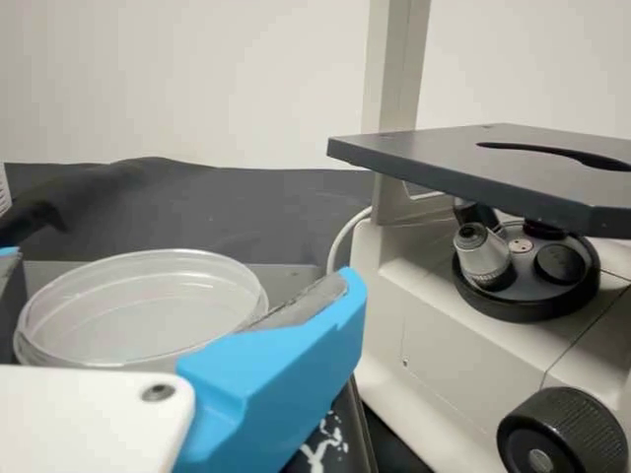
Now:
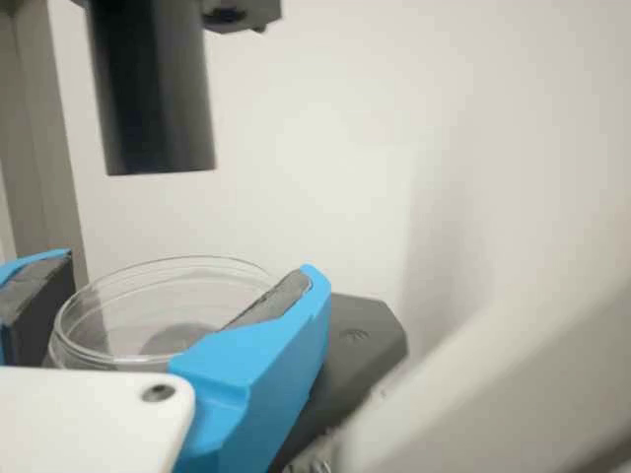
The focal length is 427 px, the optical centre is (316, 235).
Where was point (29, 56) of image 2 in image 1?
out of view
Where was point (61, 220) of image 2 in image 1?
[389, 102]
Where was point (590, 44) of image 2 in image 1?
out of view
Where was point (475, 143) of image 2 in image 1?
out of view
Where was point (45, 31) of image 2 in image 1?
out of view
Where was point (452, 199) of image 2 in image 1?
out of view
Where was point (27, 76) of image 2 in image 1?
out of view
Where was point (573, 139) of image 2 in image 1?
out of view
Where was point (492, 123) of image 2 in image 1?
out of view
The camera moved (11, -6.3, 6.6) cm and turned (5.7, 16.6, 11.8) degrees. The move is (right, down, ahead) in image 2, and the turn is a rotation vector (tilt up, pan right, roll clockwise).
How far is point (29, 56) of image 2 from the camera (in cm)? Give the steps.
Match in image 1: out of view, so can't triangulate
Depth by eye ≈ 26.4 cm
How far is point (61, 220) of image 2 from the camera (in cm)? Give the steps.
Match in image 1: (389, 102)
Lens distortion: small
Without the rotation = (389, 102) rotated by (-5.7, -16.6, -11.8) degrees = (241, 148)
Disparity in x = 241 − 61 = 180 px
Pixels from centre = 241 − 316 = -75 px
Depth = (focal length × move right − pixels from centre × move ahead) / disparity = (427 × 11 − (-75) × 6.6) / 180 = (4697 − (-495)) / 180 = 5192 / 180 = 28.8 cm
